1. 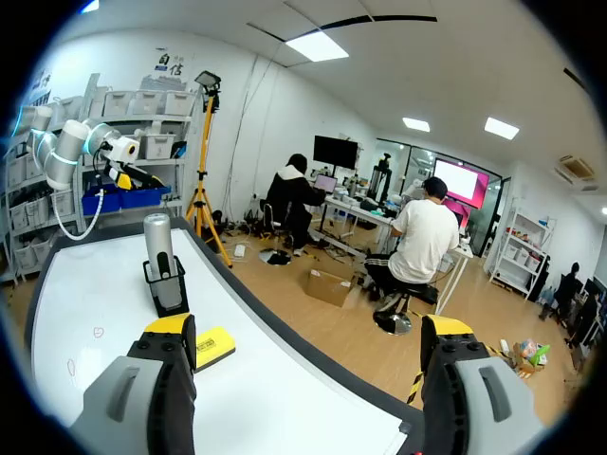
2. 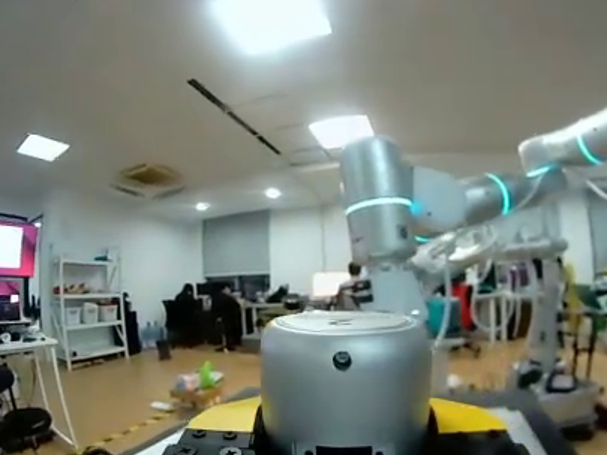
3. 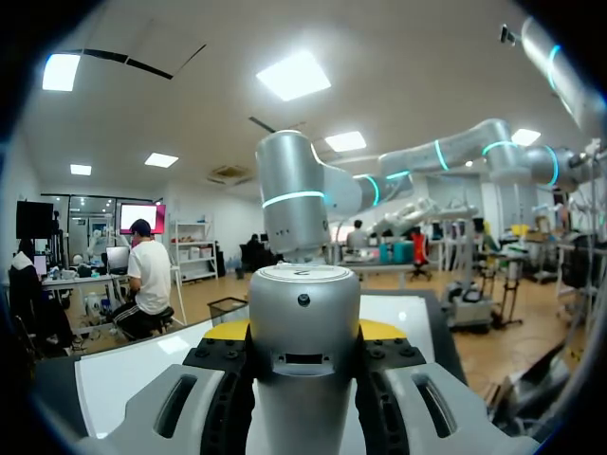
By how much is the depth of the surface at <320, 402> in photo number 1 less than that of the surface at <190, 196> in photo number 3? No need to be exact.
432 centimetres
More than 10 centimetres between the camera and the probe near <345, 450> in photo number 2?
No
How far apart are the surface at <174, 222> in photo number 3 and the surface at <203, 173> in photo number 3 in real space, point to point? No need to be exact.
Around 138 centimetres
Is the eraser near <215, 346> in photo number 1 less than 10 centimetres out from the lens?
No
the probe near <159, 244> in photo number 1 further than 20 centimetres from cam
Yes
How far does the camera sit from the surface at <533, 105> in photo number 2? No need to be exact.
Around 234 centimetres
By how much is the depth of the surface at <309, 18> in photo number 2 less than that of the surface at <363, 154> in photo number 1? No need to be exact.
348 centimetres
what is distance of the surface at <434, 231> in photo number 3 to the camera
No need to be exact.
Around 435 centimetres
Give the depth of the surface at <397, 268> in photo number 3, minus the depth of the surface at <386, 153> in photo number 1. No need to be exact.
-247 centimetres
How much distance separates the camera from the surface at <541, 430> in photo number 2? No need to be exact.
Around 32 centimetres
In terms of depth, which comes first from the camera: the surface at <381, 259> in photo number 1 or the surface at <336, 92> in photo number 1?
The surface at <381, 259> in photo number 1
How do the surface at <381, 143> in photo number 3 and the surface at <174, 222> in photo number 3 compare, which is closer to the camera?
The surface at <381, 143> in photo number 3
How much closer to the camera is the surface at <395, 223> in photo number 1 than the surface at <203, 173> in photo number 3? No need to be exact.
273 centimetres
